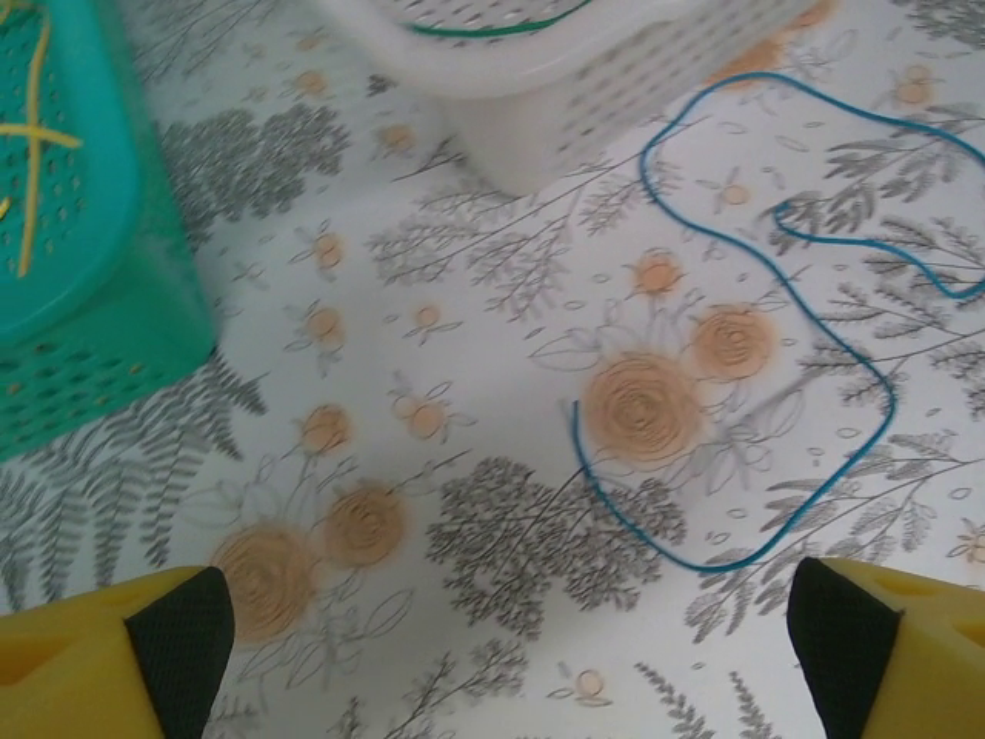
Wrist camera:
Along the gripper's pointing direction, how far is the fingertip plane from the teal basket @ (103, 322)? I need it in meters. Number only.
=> 0.085
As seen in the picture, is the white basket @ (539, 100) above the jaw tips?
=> yes
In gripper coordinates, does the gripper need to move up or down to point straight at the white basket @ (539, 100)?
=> up
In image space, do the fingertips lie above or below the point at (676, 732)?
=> above
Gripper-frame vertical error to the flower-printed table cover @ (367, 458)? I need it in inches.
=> 2.1 down
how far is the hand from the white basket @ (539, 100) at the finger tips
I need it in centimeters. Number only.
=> 13.7
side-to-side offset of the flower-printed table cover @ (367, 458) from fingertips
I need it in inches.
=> 2.0 to the left
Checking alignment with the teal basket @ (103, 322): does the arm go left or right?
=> left
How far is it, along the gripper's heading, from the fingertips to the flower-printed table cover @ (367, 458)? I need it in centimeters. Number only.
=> 11.3
